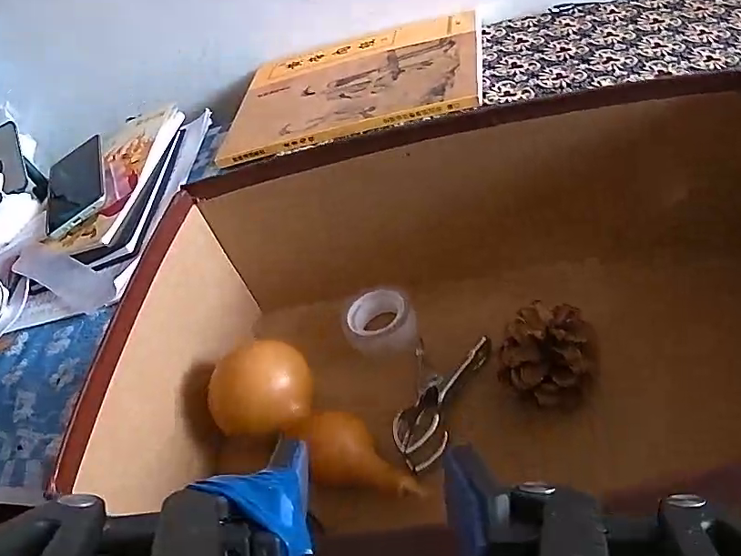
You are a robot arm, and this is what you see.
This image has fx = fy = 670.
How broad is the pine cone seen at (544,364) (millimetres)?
roughly 44 millimetres
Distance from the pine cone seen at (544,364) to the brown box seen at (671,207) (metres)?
roughly 0.119 metres
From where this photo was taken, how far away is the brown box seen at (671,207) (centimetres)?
roughly 33.4 centimetres
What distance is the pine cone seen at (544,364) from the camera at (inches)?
roughly 11.6 inches
